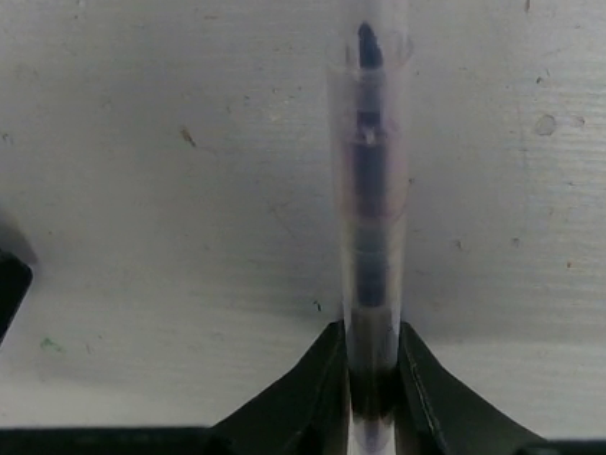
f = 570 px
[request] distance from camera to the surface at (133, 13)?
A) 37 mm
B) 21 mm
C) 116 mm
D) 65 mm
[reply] C
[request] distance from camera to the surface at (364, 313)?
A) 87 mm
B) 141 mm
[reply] B
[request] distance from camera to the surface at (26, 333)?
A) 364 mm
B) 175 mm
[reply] B
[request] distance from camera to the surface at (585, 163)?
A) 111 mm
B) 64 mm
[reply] A
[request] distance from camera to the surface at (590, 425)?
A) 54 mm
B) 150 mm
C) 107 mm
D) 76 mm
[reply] B
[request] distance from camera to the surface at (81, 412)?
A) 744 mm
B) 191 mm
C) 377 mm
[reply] B
